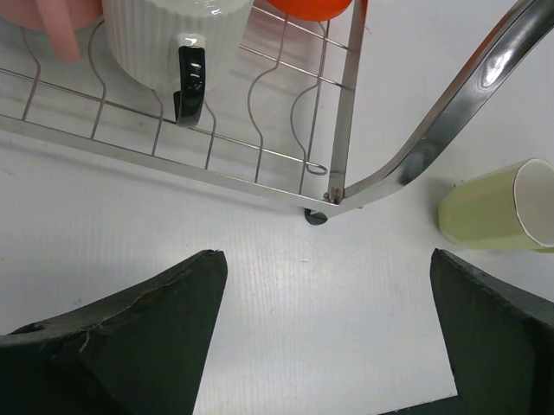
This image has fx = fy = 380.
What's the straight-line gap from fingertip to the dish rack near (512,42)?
~13.0 centimetres
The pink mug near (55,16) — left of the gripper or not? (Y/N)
Y
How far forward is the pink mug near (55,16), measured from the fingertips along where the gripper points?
~12.7 centimetres
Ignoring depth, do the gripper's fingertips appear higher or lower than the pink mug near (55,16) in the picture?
lower
